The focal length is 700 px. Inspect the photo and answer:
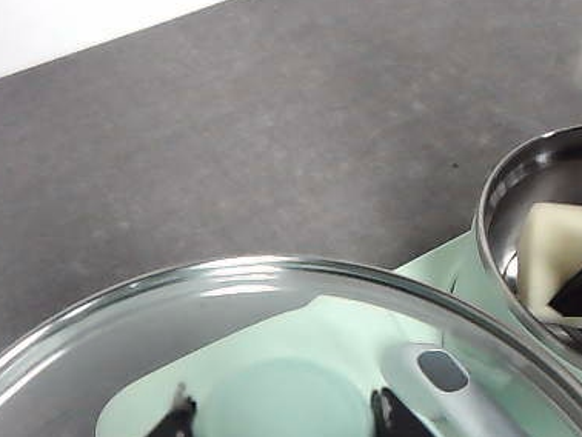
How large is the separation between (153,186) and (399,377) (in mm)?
379

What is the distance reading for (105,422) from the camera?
0.165m

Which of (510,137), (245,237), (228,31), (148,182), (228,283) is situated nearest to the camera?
(228,283)

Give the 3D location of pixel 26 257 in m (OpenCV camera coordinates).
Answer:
(-0.184, 0.027, 0.485)

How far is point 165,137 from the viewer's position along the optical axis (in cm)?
56.4

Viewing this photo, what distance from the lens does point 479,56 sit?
636 millimetres

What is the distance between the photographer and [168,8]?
25.79 inches

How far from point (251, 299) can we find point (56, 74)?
1.612 ft

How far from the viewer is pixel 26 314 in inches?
17.92

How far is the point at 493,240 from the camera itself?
0.341m

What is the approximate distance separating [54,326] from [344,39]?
531 mm

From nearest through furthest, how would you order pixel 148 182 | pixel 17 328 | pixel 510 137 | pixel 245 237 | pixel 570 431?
pixel 570 431, pixel 17 328, pixel 245 237, pixel 148 182, pixel 510 137

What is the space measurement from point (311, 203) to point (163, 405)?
0.364 m

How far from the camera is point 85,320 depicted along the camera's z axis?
0.168 meters

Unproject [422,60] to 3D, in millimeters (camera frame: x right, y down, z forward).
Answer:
(117, -140, 630)

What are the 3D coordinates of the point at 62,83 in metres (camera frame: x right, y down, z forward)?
(-0.196, -0.115, 0.605)

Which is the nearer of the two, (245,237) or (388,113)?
(245,237)

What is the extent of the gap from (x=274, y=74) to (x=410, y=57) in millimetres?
123

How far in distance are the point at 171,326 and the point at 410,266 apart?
0.258m

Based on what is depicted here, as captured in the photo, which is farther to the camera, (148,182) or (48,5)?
(48,5)

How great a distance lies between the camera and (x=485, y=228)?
1.091 feet

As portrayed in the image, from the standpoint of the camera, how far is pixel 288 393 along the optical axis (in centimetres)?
11.1
